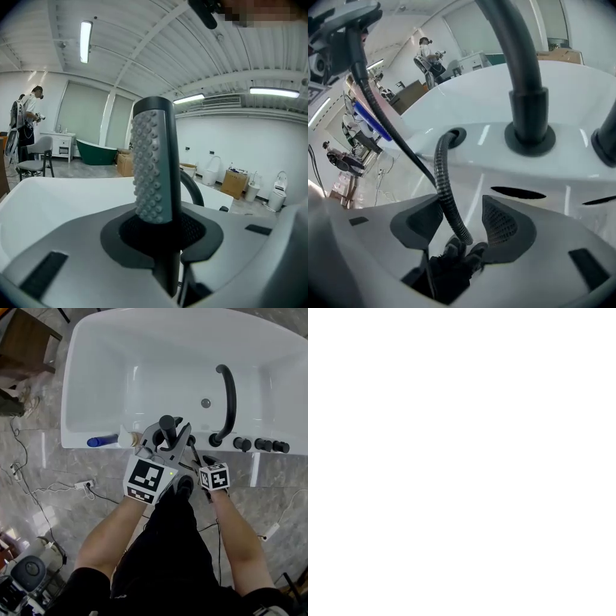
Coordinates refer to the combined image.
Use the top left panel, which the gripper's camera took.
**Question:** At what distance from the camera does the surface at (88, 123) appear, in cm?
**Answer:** 262.1 cm

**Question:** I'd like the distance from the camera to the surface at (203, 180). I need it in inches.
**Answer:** 103.2 in

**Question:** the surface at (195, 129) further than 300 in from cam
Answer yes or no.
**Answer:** No

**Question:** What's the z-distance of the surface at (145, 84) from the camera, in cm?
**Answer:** 266.5 cm

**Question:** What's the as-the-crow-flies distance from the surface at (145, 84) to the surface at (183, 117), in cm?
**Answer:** 234.9 cm

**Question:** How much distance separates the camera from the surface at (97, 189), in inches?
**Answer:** 21.8 in

